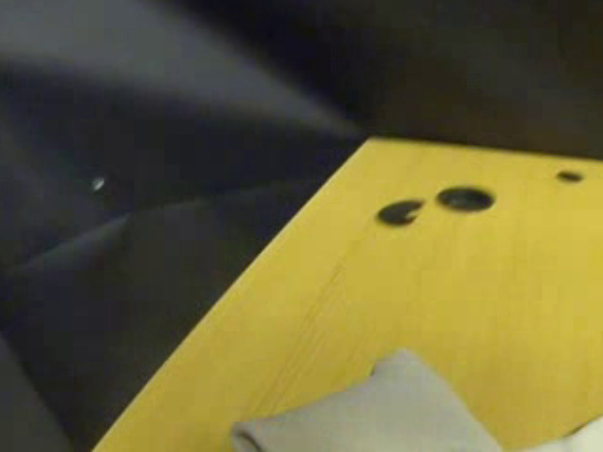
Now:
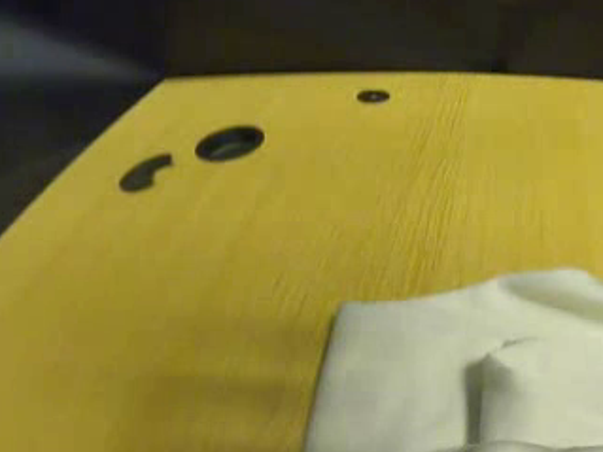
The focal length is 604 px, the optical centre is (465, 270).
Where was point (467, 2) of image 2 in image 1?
out of view
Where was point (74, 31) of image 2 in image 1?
[309, 78]
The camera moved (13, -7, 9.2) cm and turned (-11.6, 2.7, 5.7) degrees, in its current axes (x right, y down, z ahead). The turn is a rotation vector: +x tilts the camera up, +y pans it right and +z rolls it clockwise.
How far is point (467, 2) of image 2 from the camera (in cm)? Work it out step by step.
Match in image 1: out of view, so can't triangulate
Depth ≈ 39.3 cm
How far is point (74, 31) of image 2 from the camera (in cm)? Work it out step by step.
Match in image 1: (309, 78)
Lens distortion: too large to triangulate
Depth ≈ 40.2 cm
